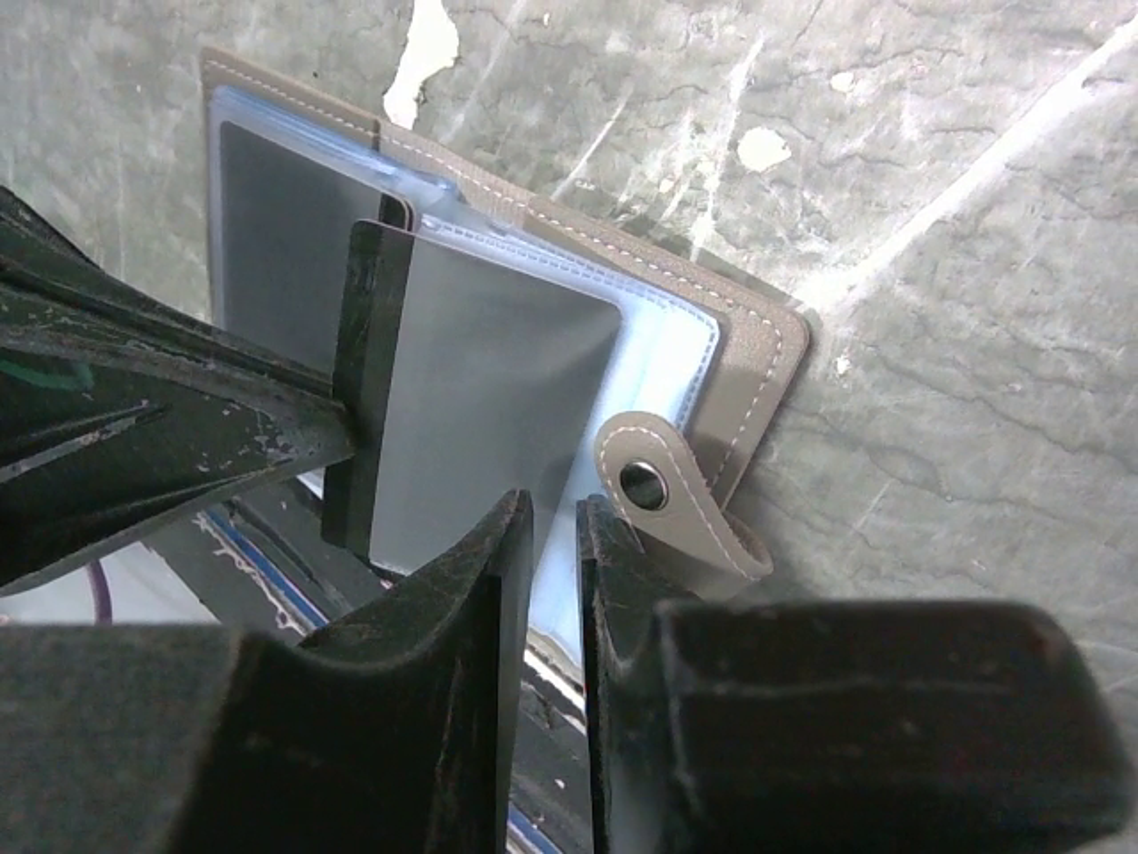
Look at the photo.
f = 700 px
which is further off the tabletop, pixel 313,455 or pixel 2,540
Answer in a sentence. Pixel 2,540 is higher.
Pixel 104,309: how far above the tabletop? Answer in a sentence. It's 6.3 cm up.
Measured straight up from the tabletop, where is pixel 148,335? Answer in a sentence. Its height is 5.9 cm.
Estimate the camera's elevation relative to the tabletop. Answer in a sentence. It's 11.7 cm up.
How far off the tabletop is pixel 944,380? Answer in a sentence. Its height is 0.0 cm.
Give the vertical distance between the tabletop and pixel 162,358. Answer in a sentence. Its height is 6.0 cm.
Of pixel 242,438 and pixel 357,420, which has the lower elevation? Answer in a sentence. Pixel 357,420 is lower.
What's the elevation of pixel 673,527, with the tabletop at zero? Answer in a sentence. Its height is 1.7 cm.
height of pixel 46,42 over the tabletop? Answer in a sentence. Its height is 0.0 cm.
